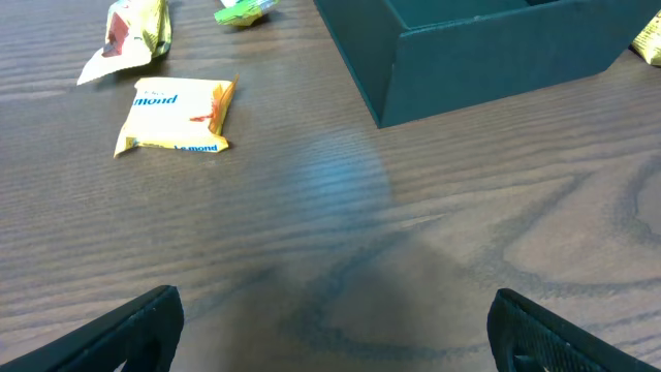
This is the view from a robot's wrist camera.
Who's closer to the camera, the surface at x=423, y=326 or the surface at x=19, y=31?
the surface at x=423, y=326
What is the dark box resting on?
A wood-grain tabletop.
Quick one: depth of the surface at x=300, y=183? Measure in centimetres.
21.9 centimeters
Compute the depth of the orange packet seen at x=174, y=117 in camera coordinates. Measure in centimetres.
21.5 centimeters
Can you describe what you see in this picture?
A wood-grain tabletop holds several small shiny packets and a dark green open box, with two black gripper fingers reaching in from the bottom corners.
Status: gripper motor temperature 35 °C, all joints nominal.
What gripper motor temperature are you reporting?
35 °C.
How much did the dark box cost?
I can't tell from a photo.
